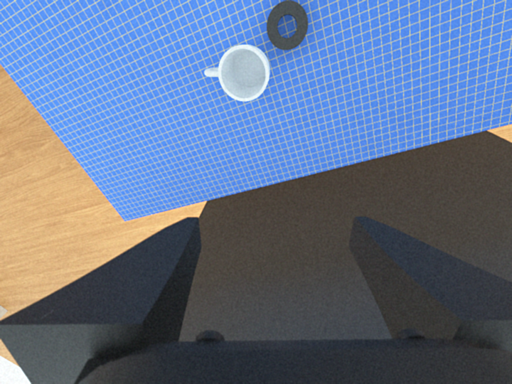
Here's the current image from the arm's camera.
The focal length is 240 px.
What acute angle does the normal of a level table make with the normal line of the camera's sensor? about 33°
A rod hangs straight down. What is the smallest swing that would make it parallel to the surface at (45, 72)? about 90°
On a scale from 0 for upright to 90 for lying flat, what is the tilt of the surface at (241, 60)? about 90°
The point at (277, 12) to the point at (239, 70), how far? about 0.11 m
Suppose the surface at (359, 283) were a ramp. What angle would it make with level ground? about 90°
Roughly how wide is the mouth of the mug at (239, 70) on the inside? about 0.07 m
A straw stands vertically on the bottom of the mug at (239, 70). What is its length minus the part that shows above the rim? about 0.07 m
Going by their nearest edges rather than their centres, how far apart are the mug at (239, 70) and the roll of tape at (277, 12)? about 0.02 m
